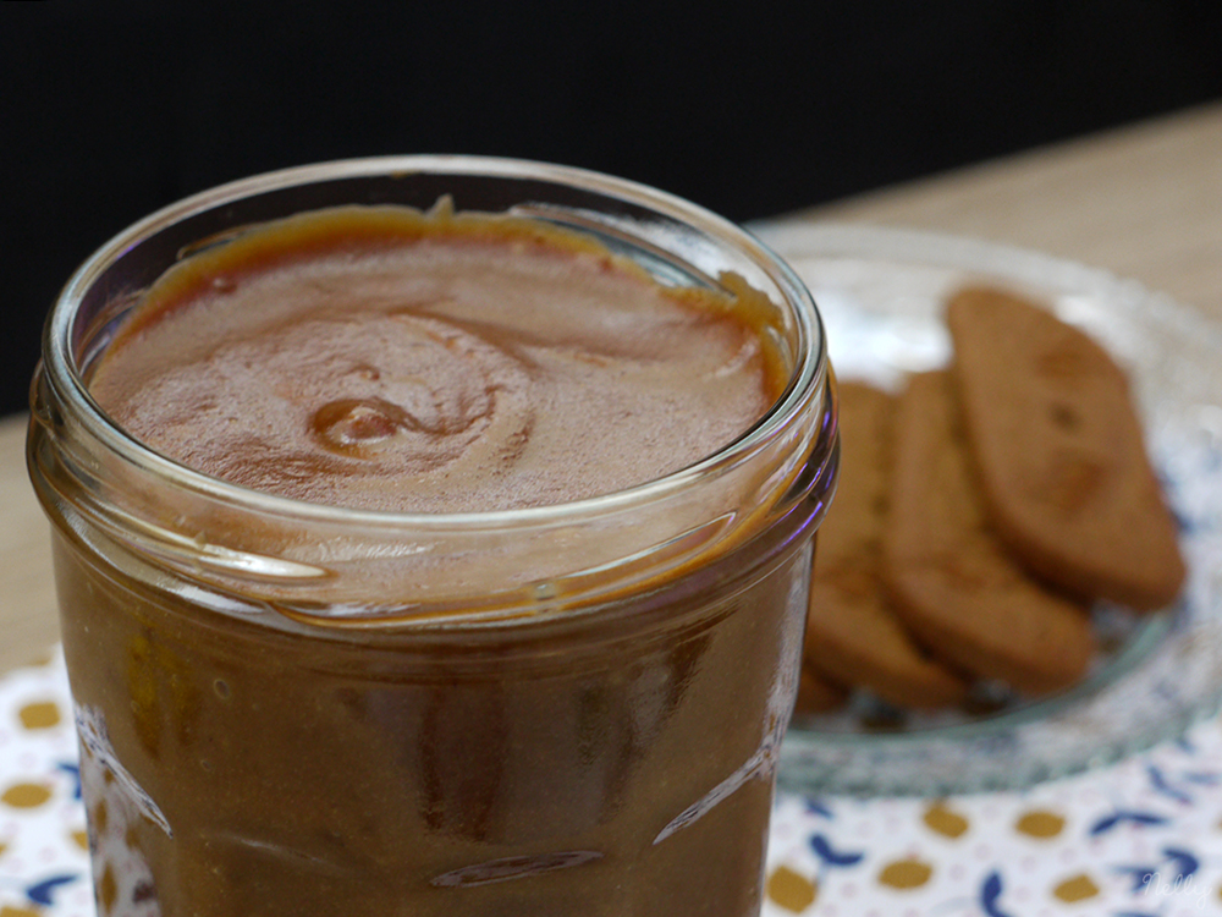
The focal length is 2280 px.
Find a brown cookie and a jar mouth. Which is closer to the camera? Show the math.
Brown cookie: at (854, 574), depth ≈ 34.9 cm
Jar mouth: at (434, 180), depth ≈ 25.4 cm
Comparison: 25.4 < 34.9
Closer to the camera: jar mouth
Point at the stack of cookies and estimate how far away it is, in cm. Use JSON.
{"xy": [985, 520], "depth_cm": 36.2}
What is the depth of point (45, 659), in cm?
32.1
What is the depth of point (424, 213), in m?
0.254
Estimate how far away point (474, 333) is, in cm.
23.6
